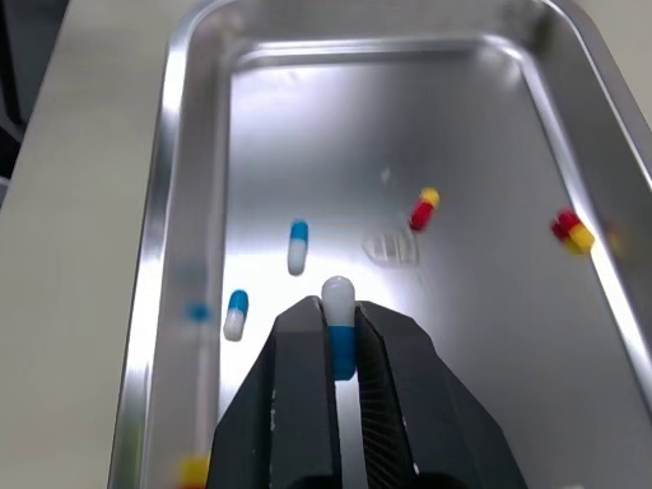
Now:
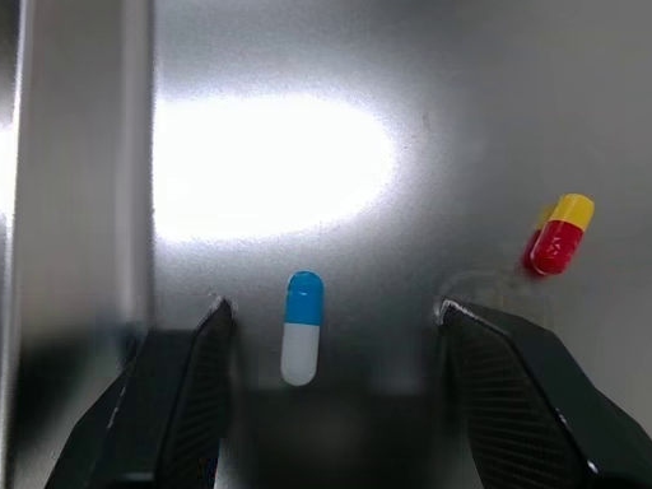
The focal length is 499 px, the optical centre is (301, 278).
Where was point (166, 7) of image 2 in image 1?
[236, 106]
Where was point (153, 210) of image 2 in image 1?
[227, 187]
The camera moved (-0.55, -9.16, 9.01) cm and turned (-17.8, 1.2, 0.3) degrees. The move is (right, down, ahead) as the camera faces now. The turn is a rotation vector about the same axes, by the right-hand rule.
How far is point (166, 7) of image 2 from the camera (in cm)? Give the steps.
In image 1: (236, 106)
Lens distortion: small
With the camera's turn undone = (236, 106) rotated by (17.8, -1.2, -0.3) degrees = (211, -96)
Parallax in y = -96 − 7 = -103 px
Pixels from centre = -96 − 278 = -374 px
Depth = (focal length × move down − pixels from centre × move ahead) / parallax = (499 × (-9.16) − (-374) × 9.01) / (-103) = (-4570.84 − (-3369.74)) / (-103) = -1201.1 / (-103) = 11.7 cm
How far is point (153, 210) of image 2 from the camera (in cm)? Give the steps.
In image 1: (227, 187)
Lens distortion: small
With the camera's turn undone = (227, 187) rotated by (17.8, -1.2, -0.3) degrees = (206, 11)
Parallax in y = 11 − 210 = -199 px
Pixels from centre = 11 − 278 = -267 px
Depth = (focal length × move down − pixels from centre × move ahead) / parallax = (499 × (-9.16) − (-267) × 9.01) / (-199) = (-4570.84 − (-2405.67)) / (-199) = -2165.17 / (-199) = 10.9 cm
